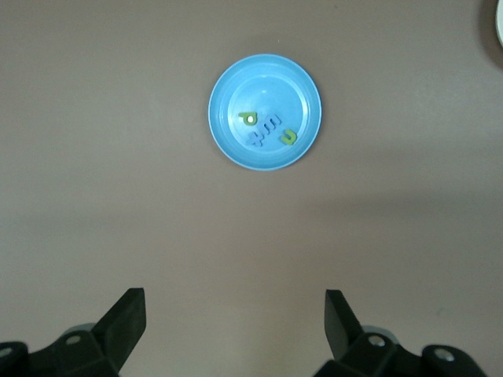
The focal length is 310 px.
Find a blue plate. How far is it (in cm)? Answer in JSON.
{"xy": [271, 77], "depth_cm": 53.5}
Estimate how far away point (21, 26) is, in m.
0.568
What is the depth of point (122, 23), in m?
0.552
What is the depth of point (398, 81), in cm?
52.8
